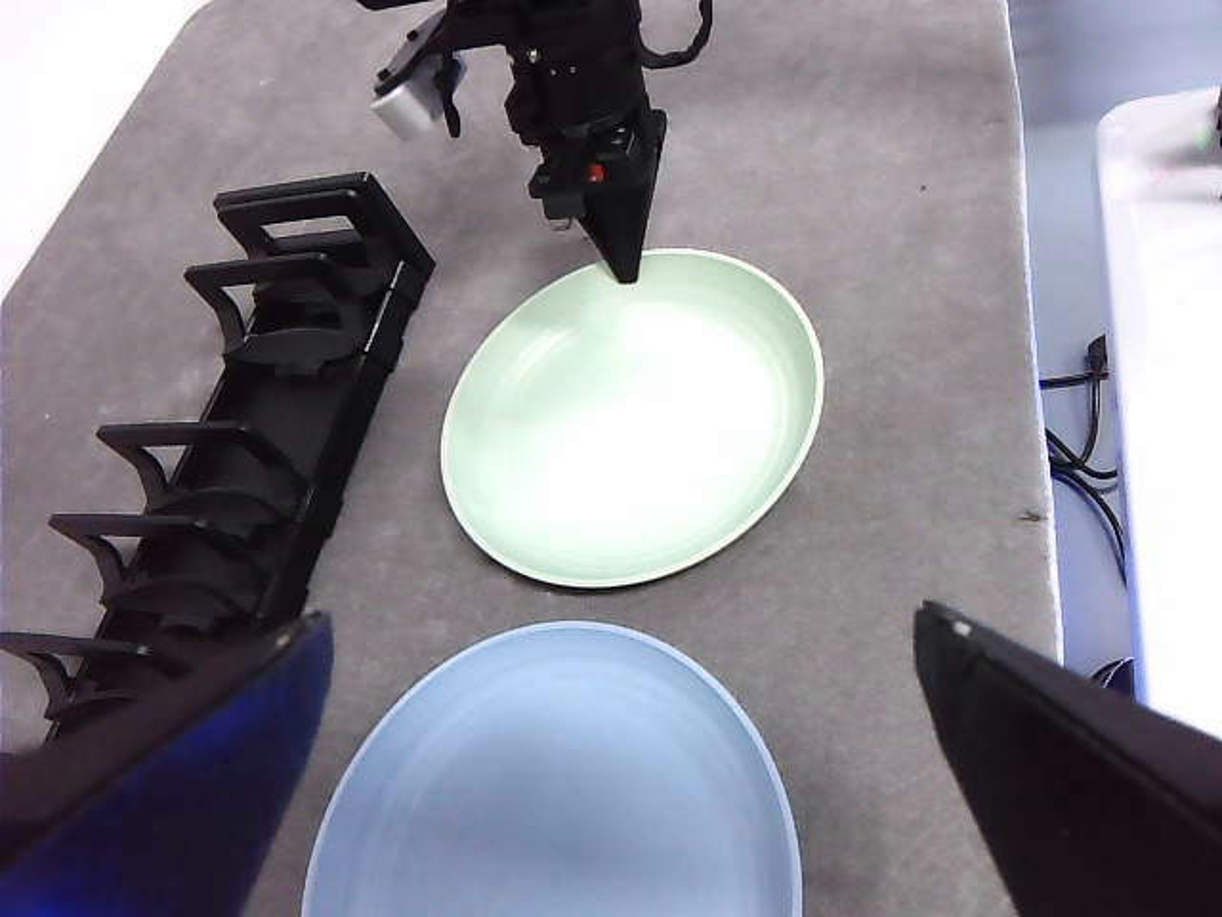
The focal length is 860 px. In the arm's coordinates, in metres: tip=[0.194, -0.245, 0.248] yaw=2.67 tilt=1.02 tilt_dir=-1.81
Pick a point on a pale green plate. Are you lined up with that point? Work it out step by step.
Pale green plate: pixel (631, 425)
Going straight down, the gripper lands at: (859, 889)
Offset right in the picture ≈ -0.080 m
Offset up in the picture ≈ 0.221 m
Picture right, in the arm's axes = (cos(yaw), sin(yaw)) = (cos(2.67), sin(2.67)) = (-0.891, 0.454)
Picture up, in the arm's axes = (-sin(yaw), cos(yaw)) = (-0.454, -0.891)
Move = offset right × picture right + offset up × picture up = -0.080 × (-0.891, 0.454) + 0.221 × (-0.454, -0.891) = (-0.029, -0.233) m
Target = tip + move = (0.194, -0.245) + (-0.029, -0.233) = (0.165, -0.478) m
Distance to move = √((-0.029)² + (-0.233)²) = 0.235 m
Lined up (within 0.02 m)? 0.235 ≥ 0.02, so no
